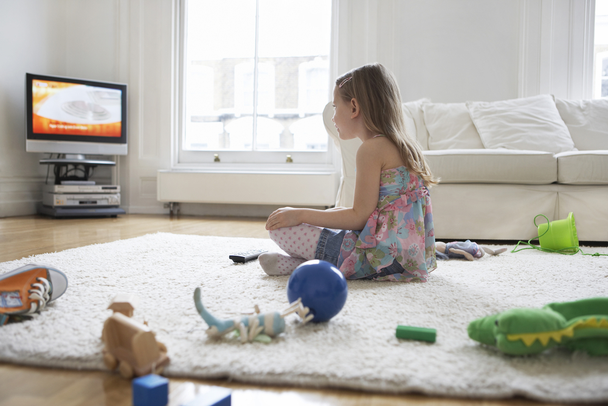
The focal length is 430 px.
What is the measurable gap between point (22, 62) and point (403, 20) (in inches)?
118

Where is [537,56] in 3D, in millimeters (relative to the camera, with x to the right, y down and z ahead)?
(1716, -1074, 3162)

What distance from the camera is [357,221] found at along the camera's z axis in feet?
3.80

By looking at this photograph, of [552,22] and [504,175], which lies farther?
[552,22]

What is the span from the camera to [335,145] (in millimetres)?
2186

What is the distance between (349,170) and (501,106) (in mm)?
1125

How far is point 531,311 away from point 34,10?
4160 mm

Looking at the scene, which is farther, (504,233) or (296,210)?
(504,233)

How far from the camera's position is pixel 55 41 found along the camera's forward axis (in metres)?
3.71

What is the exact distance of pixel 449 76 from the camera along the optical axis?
3305 millimetres

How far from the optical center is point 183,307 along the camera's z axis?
887mm

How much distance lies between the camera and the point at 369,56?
3367mm

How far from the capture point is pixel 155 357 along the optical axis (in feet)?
1.99

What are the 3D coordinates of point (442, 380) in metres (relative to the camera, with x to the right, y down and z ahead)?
(0.19, 0.24, 0.57)

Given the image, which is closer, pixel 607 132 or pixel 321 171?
pixel 607 132

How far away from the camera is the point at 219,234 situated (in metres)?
2.36

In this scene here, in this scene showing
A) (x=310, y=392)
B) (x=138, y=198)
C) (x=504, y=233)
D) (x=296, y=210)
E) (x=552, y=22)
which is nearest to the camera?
(x=310, y=392)

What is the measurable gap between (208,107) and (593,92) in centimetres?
302

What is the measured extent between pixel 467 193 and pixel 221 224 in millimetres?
1566

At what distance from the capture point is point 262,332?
721 millimetres

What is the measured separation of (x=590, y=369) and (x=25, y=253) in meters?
1.72

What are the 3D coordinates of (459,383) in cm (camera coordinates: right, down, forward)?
(21, 24, 56)

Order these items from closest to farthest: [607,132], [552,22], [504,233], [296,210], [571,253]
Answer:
[296,210] < [571,253] < [504,233] < [607,132] < [552,22]
